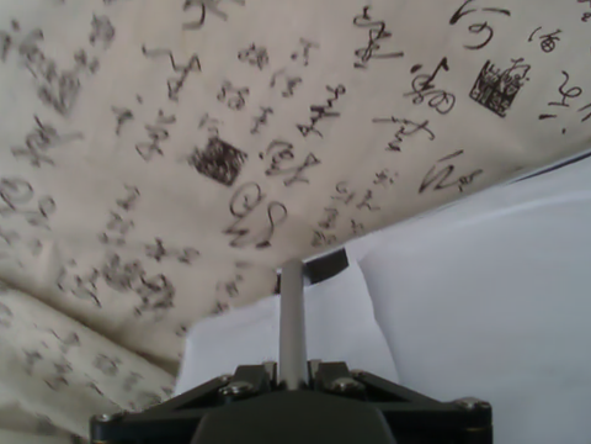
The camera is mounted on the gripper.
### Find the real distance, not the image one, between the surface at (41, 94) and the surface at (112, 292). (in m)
0.165

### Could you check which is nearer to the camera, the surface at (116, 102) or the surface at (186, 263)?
surface at (116, 102)

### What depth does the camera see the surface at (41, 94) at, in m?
0.386

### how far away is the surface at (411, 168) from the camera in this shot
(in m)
0.413

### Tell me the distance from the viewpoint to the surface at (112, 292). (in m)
0.460

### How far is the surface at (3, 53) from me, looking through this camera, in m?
0.372

